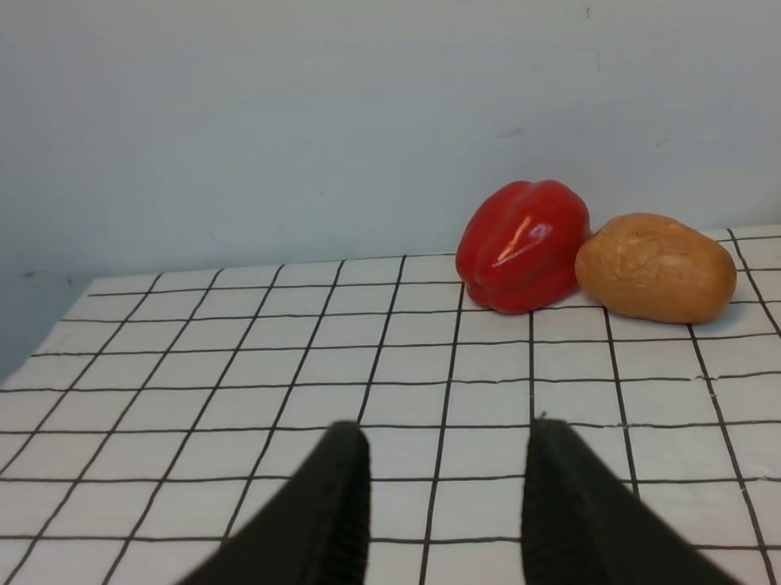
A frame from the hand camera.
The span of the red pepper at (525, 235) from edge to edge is 7.0 centimetres.
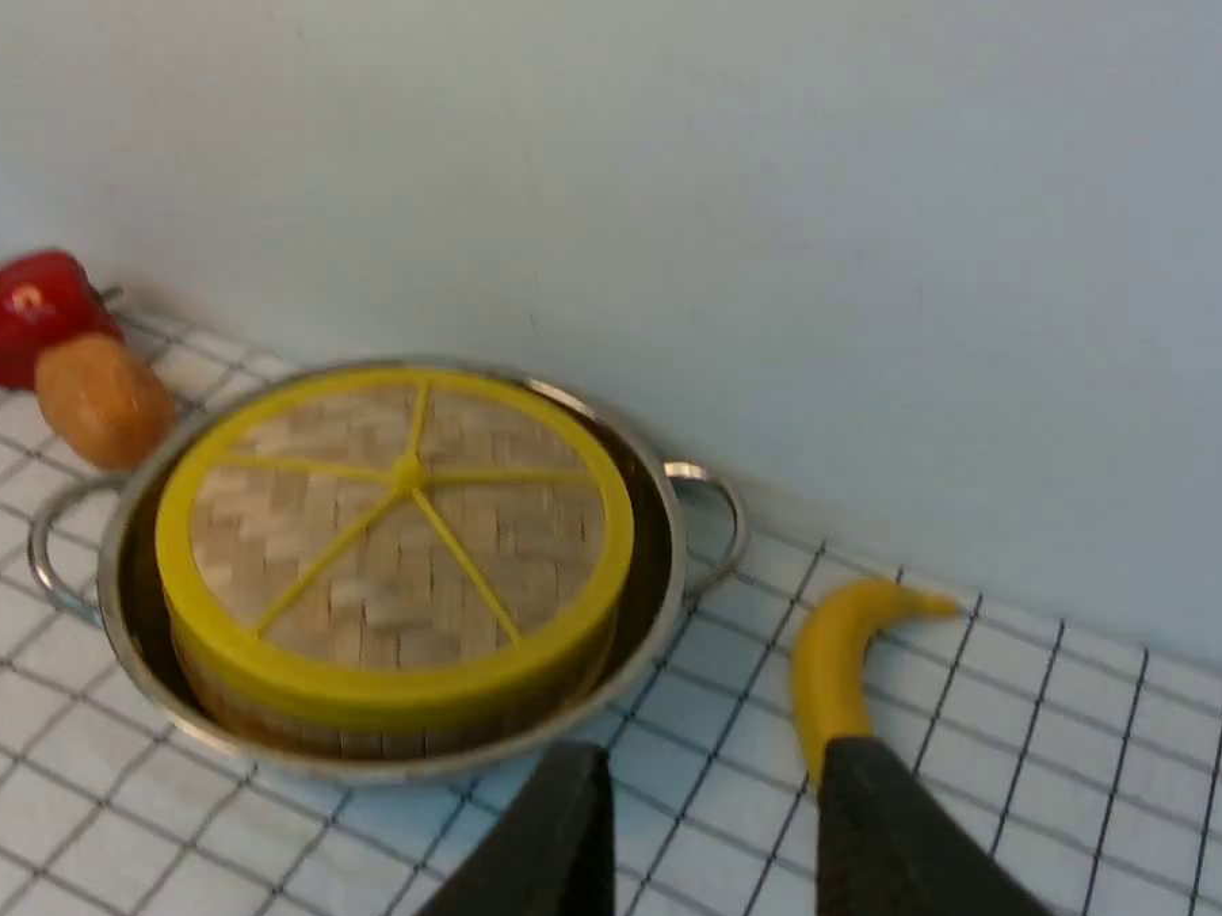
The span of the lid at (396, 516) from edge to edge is 22.0 centimetres.
